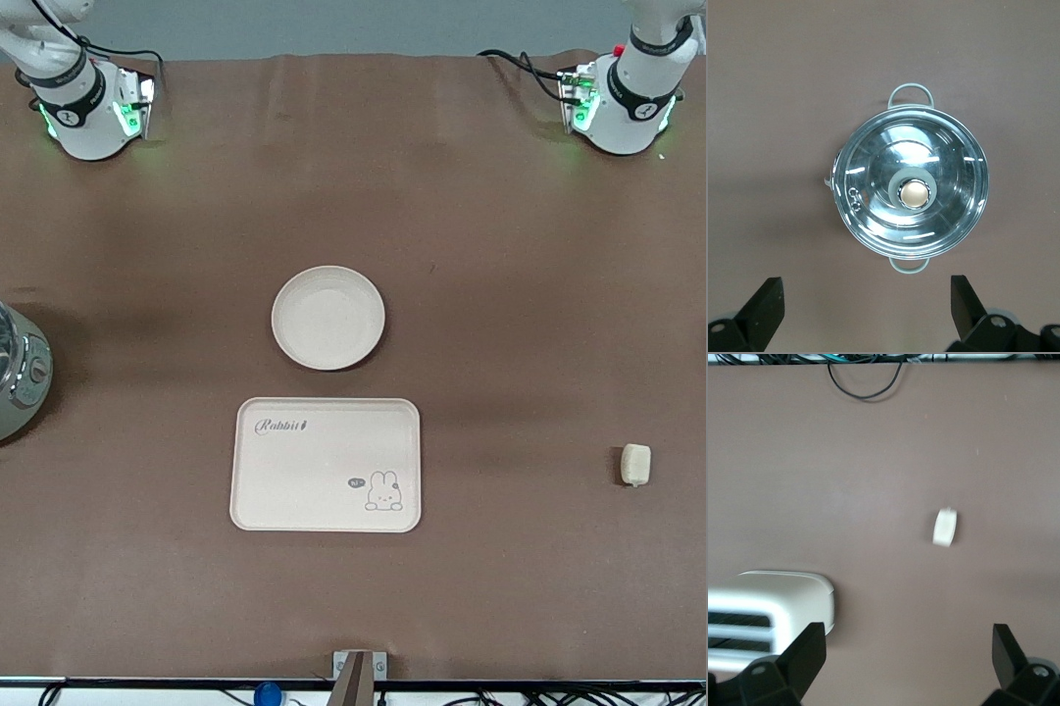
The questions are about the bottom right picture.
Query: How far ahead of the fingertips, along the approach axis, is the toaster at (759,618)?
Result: About 28.9 centimeters.
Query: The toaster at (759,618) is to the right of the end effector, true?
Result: No.
